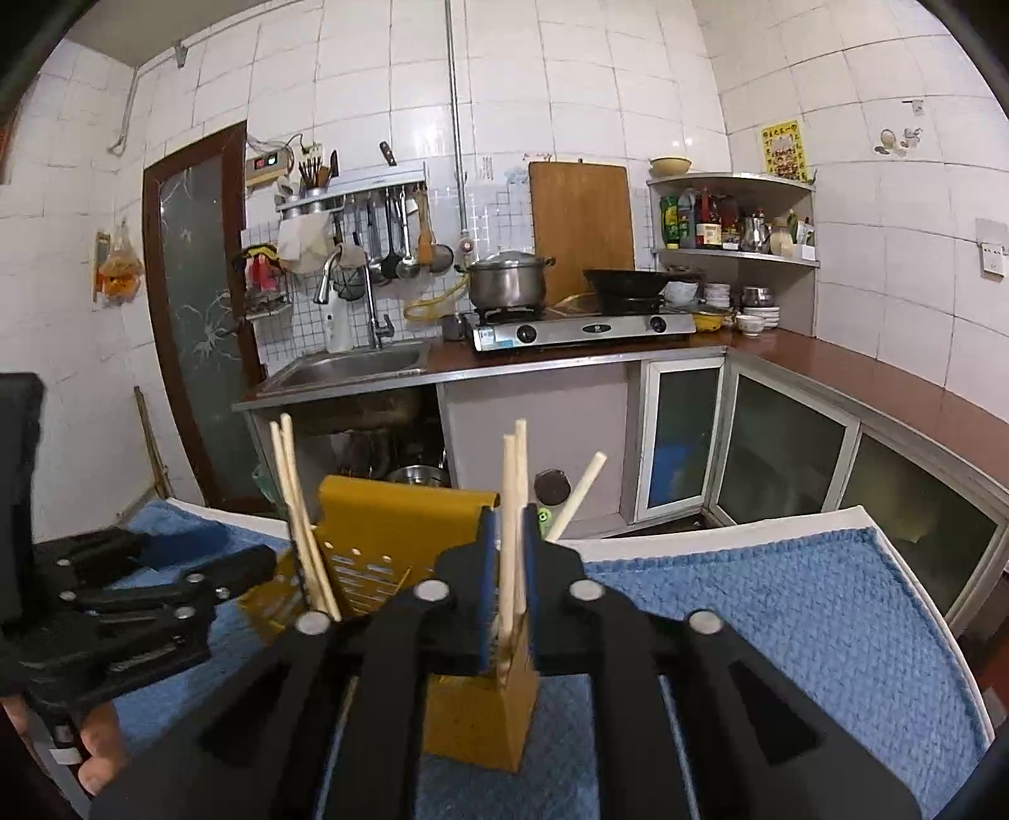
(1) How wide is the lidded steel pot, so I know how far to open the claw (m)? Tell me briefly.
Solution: Around 0.230 m, I'd say.
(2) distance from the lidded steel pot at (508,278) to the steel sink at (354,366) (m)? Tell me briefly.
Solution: Somewhere around 0.545 m.
